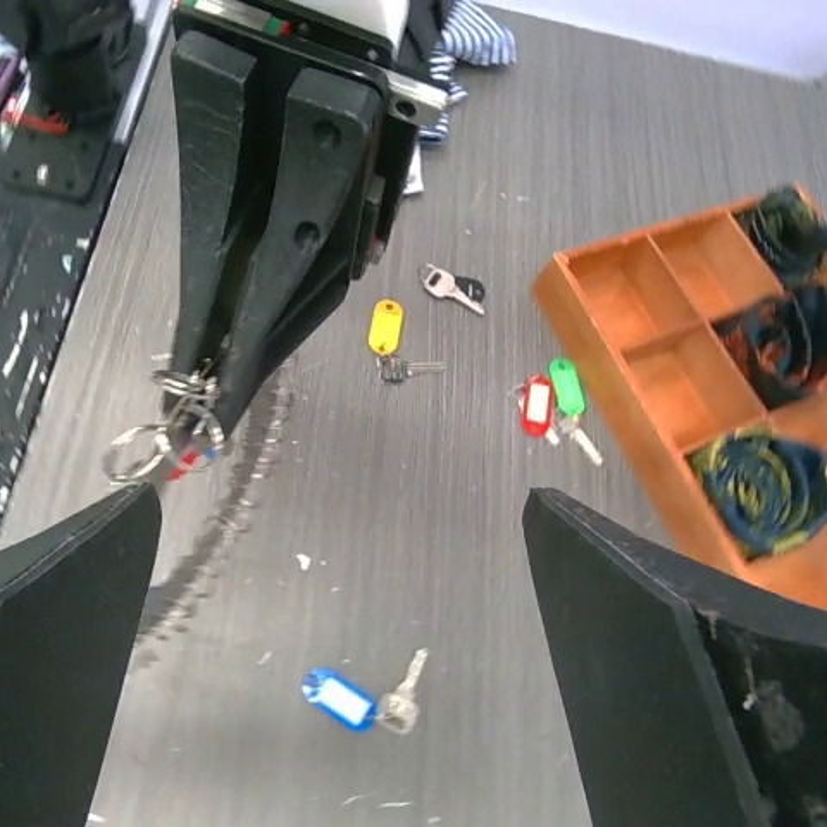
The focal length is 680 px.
camera-to-bare key at (x=440, y=283) distance - 54.1 cm.
the blue-tagged key at (x=326, y=688) from gripper fingertips - 30.2 cm.
the yellow tag at (x=386, y=323) left/right of gripper - Right.
the red tag at (x=536, y=391) distance along gripper axis - 26.5 cm.
tool tip to the yellow tag at (x=386, y=323) along axis - 30.8 cm.
the bare key at (x=440, y=283) left/right from fingers - Right 7.5 cm.
the red tag at (x=536, y=391) left-right relation to gripper - Right.
